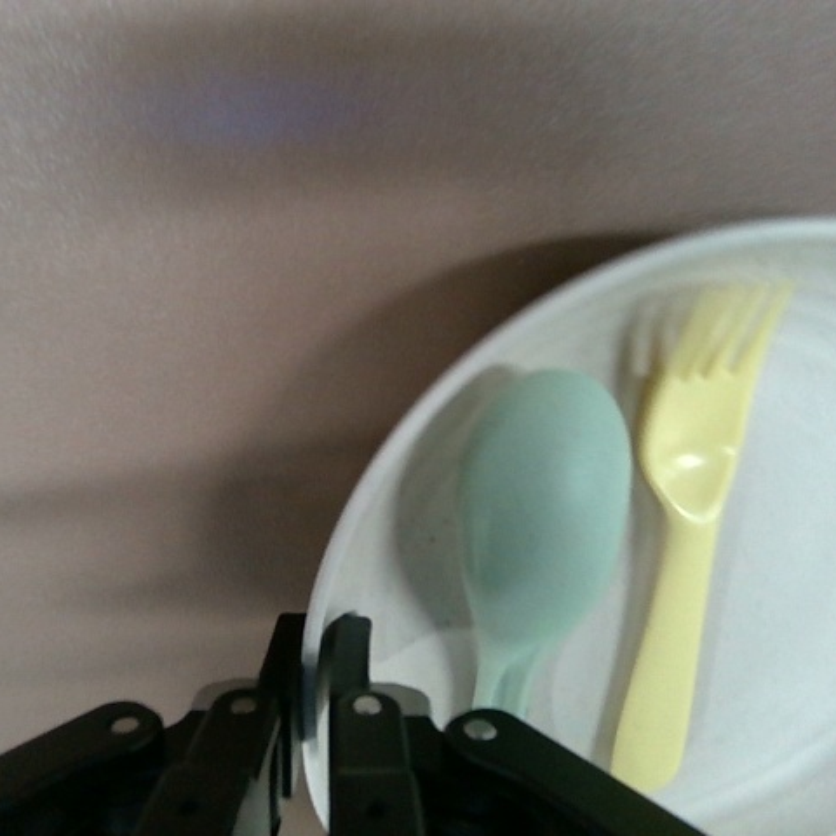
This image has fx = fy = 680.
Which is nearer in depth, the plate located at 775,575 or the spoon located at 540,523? The spoon.
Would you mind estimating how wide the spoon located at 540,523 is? About 3.6cm.
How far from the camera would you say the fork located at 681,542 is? About 16.5cm.
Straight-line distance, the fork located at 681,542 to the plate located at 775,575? About 3.8cm.
